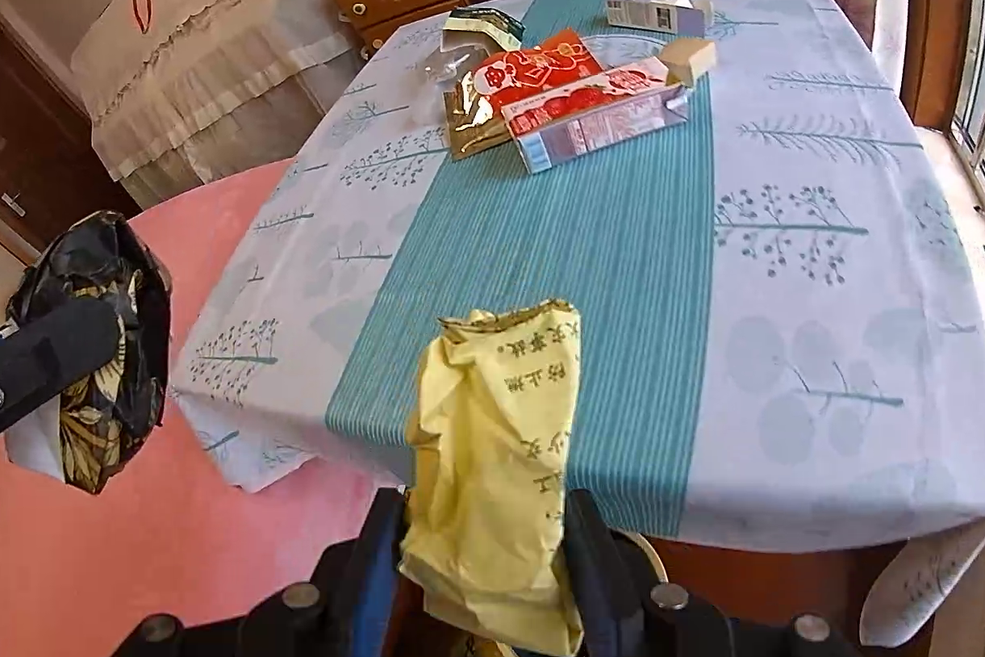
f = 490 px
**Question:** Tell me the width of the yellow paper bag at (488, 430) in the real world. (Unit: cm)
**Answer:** 3.1 cm

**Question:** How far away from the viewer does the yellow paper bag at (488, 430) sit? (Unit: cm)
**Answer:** Looks like 10.0 cm.

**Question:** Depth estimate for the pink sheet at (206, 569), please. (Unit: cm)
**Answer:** 47.7 cm or so.

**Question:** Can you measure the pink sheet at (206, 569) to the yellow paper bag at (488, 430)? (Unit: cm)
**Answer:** That's roughly 54.3 cm.

